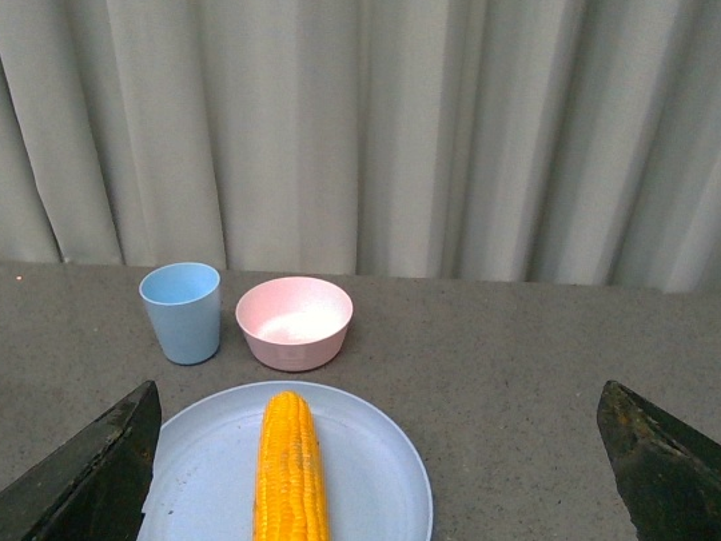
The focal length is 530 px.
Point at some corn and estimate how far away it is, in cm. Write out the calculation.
Position in the image: (290, 508)
Edge pixels: (255, 490), (323, 490)
Size in the image = 323 - 255 = 68 px
Real size ~ 4.6 cm
Depth = focal length * real size / size in the image = 530 * 4.6 / 68 = 35.9 cm
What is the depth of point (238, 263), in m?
0.728
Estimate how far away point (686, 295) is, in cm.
65.3
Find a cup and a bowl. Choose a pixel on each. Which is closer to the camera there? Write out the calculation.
Cup: pixel (195, 342), depth ~ 53.0 cm
Bowl: pixel (293, 318), depth ~ 60.6 cm
Depths: 53.0 < 60.6
Answer: cup
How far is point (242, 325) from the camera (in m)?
0.535
